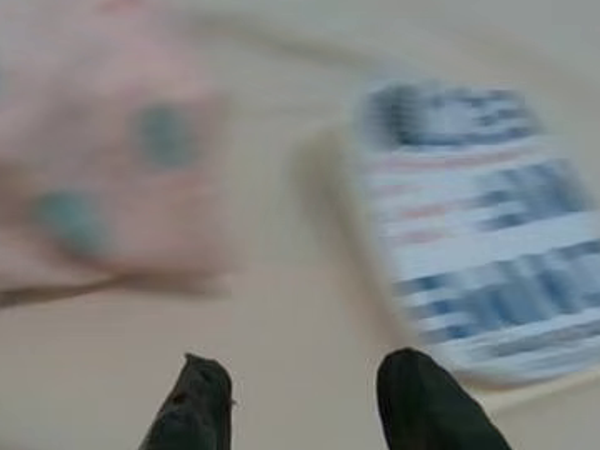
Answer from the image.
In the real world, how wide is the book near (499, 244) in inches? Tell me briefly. 7.2 inches
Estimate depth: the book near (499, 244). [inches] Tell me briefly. Roughly 14.4 inches.
